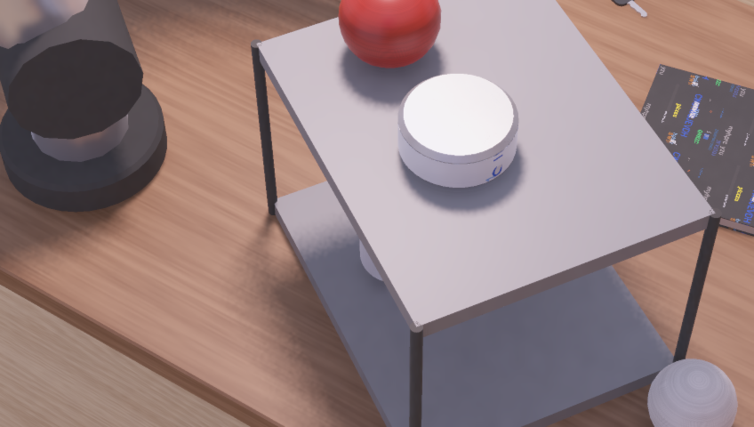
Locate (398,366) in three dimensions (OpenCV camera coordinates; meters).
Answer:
(0.017, 0.120, 1.241)

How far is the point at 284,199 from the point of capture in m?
1.348

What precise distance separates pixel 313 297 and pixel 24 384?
1.071m

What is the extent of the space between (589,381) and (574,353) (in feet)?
0.090

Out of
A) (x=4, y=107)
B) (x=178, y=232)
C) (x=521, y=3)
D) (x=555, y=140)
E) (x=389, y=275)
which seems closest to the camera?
(x=389, y=275)

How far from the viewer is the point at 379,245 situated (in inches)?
42.45

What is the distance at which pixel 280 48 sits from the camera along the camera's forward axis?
1.197 m

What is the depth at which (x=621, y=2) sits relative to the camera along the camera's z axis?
1.511 m

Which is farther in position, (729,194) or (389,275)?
(729,194)

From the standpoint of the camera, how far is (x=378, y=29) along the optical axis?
44.59 inches

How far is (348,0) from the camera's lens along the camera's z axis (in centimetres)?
114.7

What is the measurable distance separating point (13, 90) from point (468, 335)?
1.336 ft

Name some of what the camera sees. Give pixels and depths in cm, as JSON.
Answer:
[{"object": "can", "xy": [457, 131], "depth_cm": 109.6}]

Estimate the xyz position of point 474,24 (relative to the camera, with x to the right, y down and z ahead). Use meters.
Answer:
(0.075, -0.145, 1.211)

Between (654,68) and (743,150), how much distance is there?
0.129 metres

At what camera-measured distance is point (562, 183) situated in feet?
3.643

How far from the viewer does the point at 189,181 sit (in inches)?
54.42

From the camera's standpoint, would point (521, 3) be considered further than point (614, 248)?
Yes
